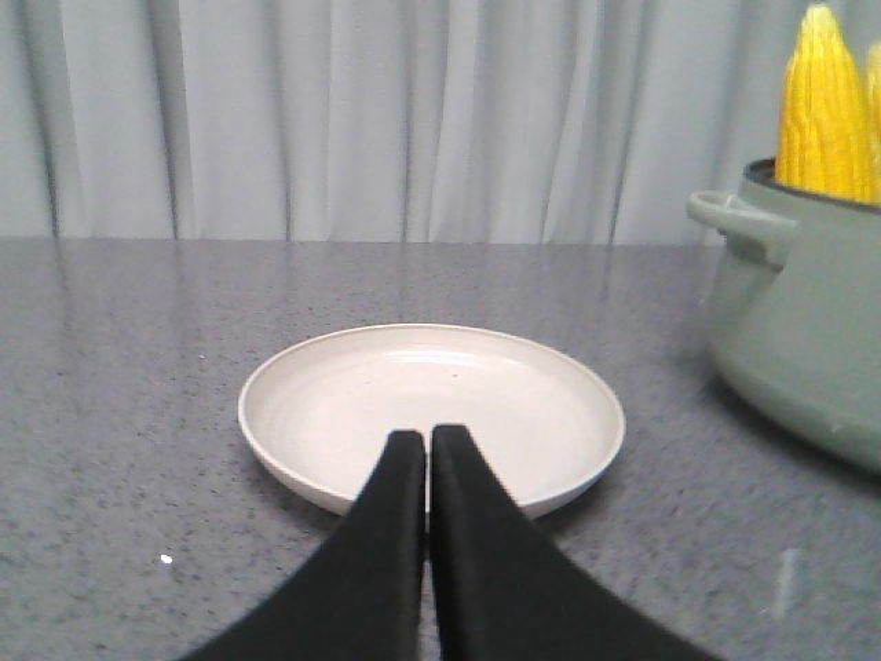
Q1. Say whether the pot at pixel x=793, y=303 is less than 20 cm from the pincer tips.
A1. no

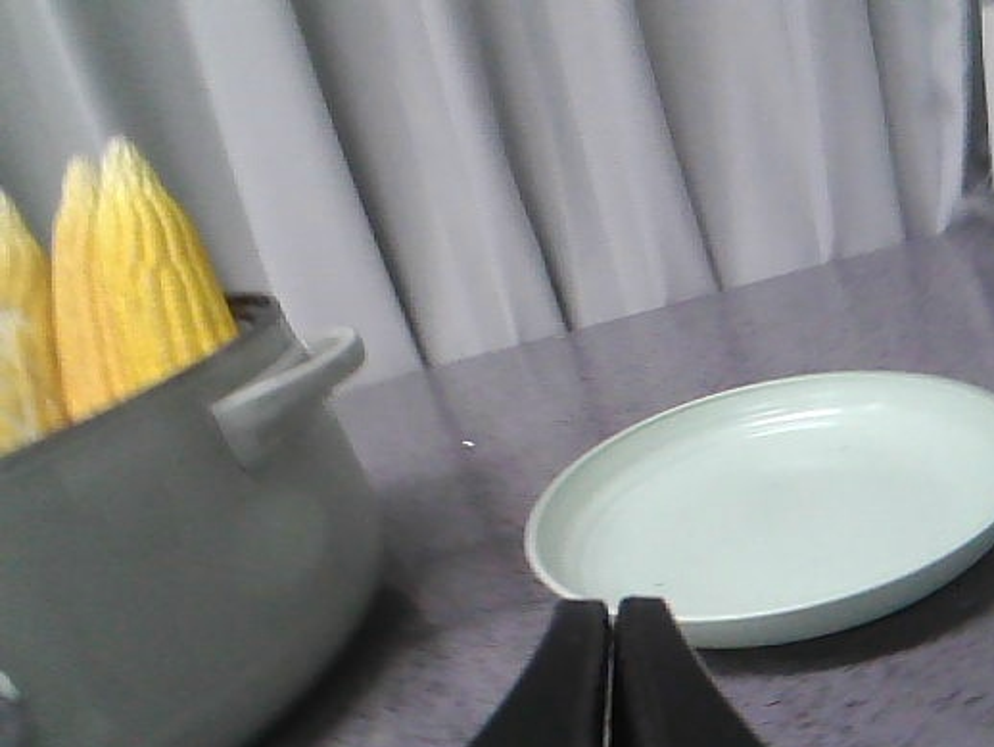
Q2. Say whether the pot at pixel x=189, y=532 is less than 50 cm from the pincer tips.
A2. yes

